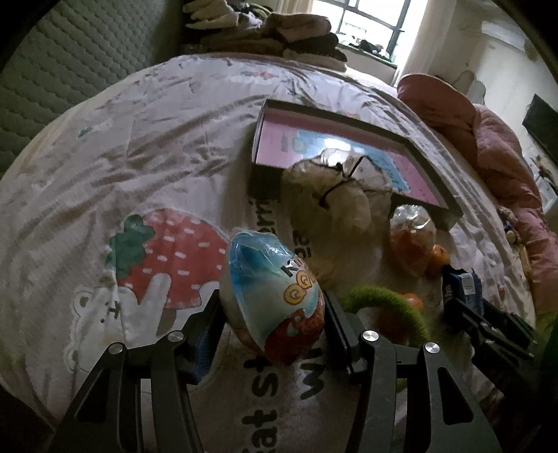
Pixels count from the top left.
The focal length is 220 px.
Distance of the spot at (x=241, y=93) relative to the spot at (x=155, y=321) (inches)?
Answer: About 17.4 inches apart.
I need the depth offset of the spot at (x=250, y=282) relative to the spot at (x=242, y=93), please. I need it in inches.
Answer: Roughly -11.5 inches.
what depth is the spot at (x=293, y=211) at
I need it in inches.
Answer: The depth is 7.4 inches.
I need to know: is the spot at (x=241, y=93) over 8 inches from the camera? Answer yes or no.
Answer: yes
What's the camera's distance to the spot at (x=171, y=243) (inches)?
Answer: Estimated at 6.2 inches.
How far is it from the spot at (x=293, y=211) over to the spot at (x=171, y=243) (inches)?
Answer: Just about 4.2 inches.
